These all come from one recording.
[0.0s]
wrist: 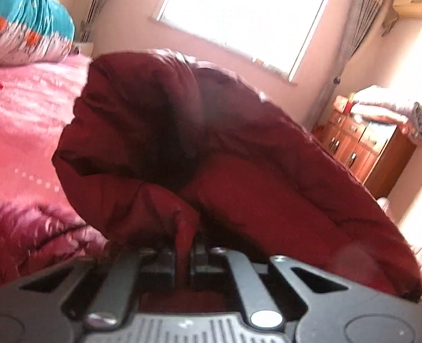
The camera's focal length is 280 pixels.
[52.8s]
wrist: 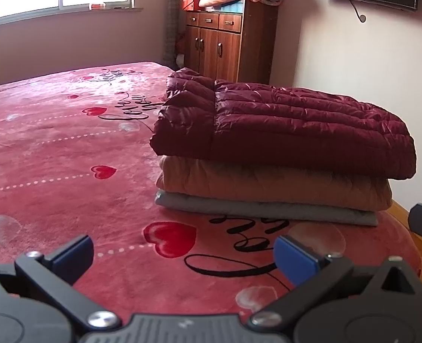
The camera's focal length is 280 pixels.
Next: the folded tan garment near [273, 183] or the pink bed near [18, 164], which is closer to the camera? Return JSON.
{"value": "folded tan garment"}
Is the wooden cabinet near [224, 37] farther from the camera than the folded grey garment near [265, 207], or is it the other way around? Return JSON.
{"value": "wooden cabinet"}
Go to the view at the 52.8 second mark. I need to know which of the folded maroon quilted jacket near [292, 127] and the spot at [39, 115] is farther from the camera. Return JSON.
{"value": "spot at [39, 115]"}
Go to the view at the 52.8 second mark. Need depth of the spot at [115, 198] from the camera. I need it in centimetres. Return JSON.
{"value_cm": 48}
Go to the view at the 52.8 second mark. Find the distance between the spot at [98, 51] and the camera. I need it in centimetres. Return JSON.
{"value_cm": 226}
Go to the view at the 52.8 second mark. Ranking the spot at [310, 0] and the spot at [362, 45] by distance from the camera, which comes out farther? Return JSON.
{"value": "spot at [310, 0]"}
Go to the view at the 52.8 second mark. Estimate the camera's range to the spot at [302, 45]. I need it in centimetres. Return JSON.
{"value_cm": 163}
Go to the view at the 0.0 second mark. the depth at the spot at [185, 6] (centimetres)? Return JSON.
{"value_cm": 228}
